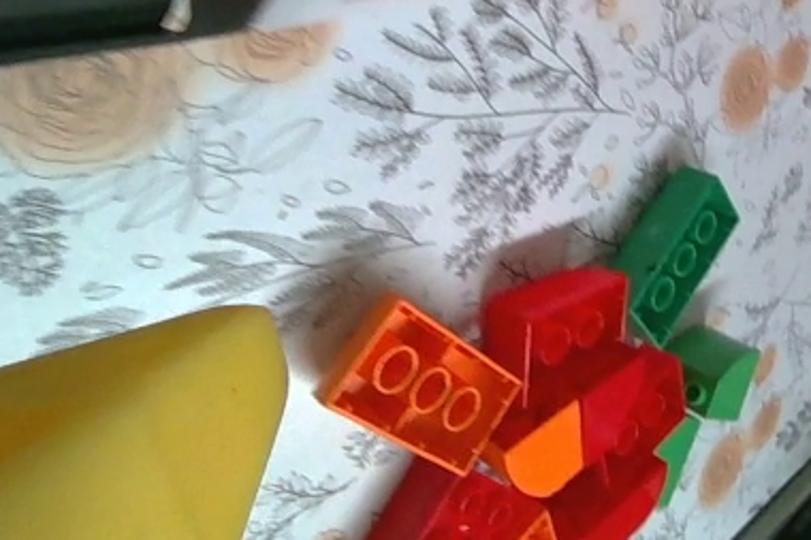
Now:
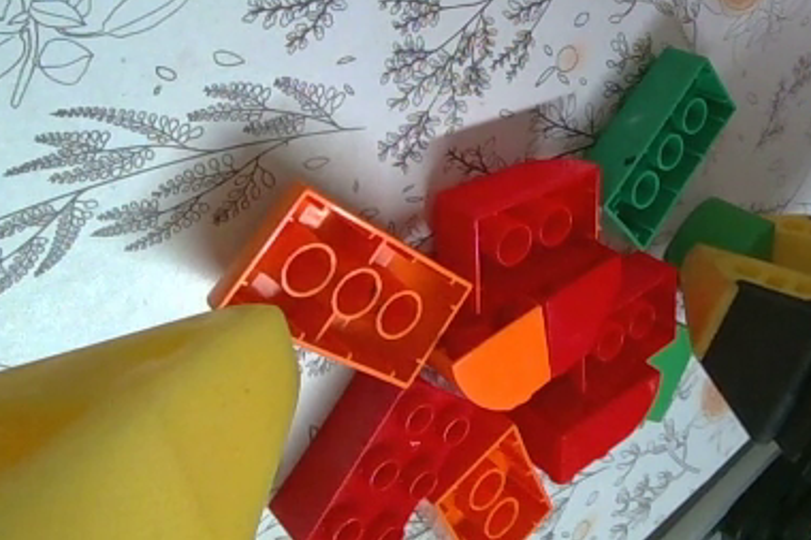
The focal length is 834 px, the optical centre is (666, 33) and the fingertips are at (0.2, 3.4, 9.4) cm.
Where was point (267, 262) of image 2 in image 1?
[364, 364]
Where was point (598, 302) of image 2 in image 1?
[624, 398]
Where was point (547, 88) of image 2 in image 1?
[581, 204]
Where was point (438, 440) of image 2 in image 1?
[484, 525]
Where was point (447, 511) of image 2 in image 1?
out of view
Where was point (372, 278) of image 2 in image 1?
[443, 376]
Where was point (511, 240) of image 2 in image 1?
[553, 341]
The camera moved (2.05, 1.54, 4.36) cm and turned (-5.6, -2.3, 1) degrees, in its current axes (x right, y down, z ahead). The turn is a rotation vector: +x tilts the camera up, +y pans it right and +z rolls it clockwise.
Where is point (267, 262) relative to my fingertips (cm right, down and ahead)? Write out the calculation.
In image 1: (364, 364)
Lens distortion: small
With the camera's turn undone = (364, 364) rotated by (5.6, 2.3, -1) degrees = (415, 274)
Shift in x = 415 - 267 = 148 px
Pixels from centre = 415 - 666 = -251 px
Depth = (focal length * move right - pixels from centre * move ahead) / shift = (834 * 2.05 - (-251) * 4.36) / 148 = (1709.7 - (-1094.36)) / 148 = 2804.06 / 148 = 18.9 cm
Right of the camera = (x - centre x) * depth / focal length = (267 - 666) * 18.9 / 834 = -9.0 cm
Down from the camera = (y - centre y) * depth / focal length = (262 - 33) * 18.9 / 834 = 5.2 cm
Offset = (right, down, depth) - fingertips = (-9.0, 5.2, 18.9) - (0.2, 3.4, 9.4) = (-9.2, 1.8, 9.5) cm
Between the fingers? no
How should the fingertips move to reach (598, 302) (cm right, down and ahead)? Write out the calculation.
In image 1: (624, 398)
Lens distortion: small
With the camera's turn undone = (624, 398) rotated by (5.6, 2.3, -1) degrees = (664, 305)
Shift in x = 664 - 598 = 66 px
Pixels from centre = 664 - 666 = -2 px
Depth = (focal length * move right - pixels from centre * move ahead) / shift = (834 * 2.05 - (-2) * 4.36) / 66 = (1709.7 - (-8.72)) / 66 = 1718.42 / 66 = 26.0 cm
Right of the camera = (x - centre x) * depth / focal length = (598 - 666) * 26.0 / 834 = -2.1 cm
Down from the camera = (y - centre y) * depth / focal length = (302 - 33) * 26.0 / 834 = 8.4 cm
Offset = (right, down, depth) - fingertips = (-2.1, 8.4, 26.0) - (0.2, 3.4, 9.4) = (-2.3, 5.0, 16.6) cm
Between the fingers? no
